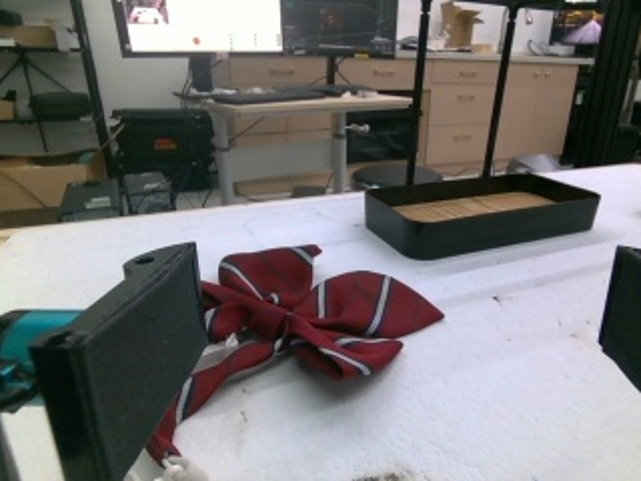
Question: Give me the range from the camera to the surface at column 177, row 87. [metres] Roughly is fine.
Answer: The depth of the surface at column 177, row 87 is 2.95m.

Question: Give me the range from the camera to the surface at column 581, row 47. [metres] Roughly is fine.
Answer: The depth of the surface at column 581, row 47 is 3.25m.

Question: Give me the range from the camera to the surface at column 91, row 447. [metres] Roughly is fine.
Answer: The depth of the surface at column 91, row 447 is 0.06m.

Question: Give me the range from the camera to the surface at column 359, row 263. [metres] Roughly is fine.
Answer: The depth of the surface at column 359, row 263 is 0.32m.

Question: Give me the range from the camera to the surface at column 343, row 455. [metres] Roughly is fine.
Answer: The depth of the surface at column 343, row 455 is 0.16m.

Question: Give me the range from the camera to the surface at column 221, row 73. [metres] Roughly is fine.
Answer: The depth of the surface at column 221, row 73 is 2.50m.

